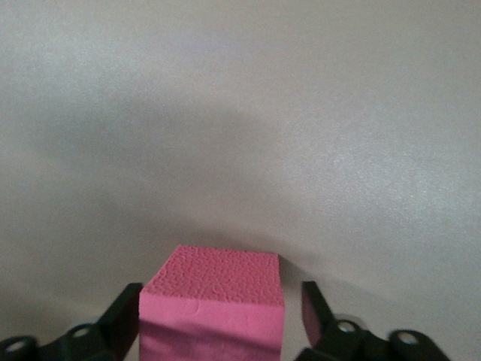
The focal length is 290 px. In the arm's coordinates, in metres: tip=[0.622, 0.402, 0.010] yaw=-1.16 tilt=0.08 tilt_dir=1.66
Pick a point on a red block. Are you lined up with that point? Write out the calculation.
Red block: at (212, 304)
Going straight down, the gripper lands at: (223, 287)
Gap right in the image ≈ 0.003 m
Gap up in the image ≈ 0.016 m, after correcting for the viewing angle (in raw pixels, the point is below the landing spot)
Image right, in the arm's axes = (cos(yaw), sin(yaw)) = (cos(-1.16), sin(-1.16)) = (0.399, -0.917)
Image up, in the arm's axes = (-sin(yaw), cos(yaw)) = (0.917, 0.399)
Move = gap right * image right + gap up * image up = 0.003 * (0.399, -0.917) + 0.016 * (0.917, 0.399) = (0.016, 0.004) m
New position = tip + move = (0.622, 0.402) + (0.016, 0.004) = (0.638, 0.406) m
Length of the move = sqrt(0.016^2 + 0.004^2) = 0.016 m
Lined up (within 0.02 m)? 0.016 < 0.02, so yes
